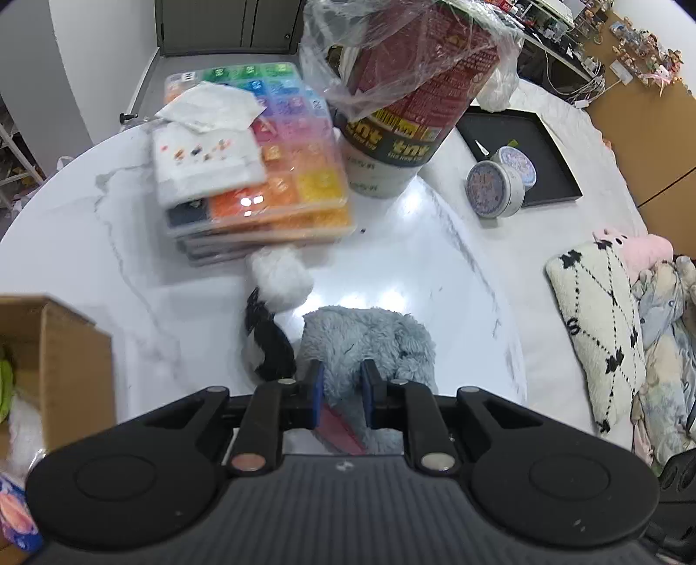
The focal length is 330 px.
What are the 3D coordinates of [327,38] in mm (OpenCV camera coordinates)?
(-10, -165, 164)

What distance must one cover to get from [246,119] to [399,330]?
0.186 meters

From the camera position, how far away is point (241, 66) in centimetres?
24.8

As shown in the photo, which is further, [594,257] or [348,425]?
[594,257]

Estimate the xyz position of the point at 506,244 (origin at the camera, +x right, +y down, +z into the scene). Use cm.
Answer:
(38.6, -11.0, 69.4)

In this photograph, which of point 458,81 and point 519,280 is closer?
point 458,81

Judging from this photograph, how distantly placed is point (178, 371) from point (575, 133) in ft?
5.586

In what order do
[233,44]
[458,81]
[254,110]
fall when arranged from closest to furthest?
[458,81], [254,110], [233,44]

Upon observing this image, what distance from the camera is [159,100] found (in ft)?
3.527

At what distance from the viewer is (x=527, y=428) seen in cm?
6.5

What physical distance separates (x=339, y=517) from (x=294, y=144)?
0.785ft

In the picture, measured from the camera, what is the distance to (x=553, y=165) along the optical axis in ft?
2.774

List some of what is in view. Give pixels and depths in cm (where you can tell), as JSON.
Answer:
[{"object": "blue-grey plush toy", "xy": [366, 343], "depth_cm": 15.7}, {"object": "diamond-patterned cushion", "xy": [596, 330], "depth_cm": 62.6}, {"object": "cardboard box", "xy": [57, 348]}, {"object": "round white marble desk", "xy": [435, 244], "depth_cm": 30.8}, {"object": "white pom-pom", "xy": [281, 278], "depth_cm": 22.3}, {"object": "plastic-wrapped red tub", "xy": [409, 87], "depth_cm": 15.7}]

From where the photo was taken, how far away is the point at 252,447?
2.56 inches

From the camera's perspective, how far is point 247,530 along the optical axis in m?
0.040

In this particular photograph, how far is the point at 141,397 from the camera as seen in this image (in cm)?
19.2

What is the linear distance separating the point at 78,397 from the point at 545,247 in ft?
3.037

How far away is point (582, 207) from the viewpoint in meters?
0.865
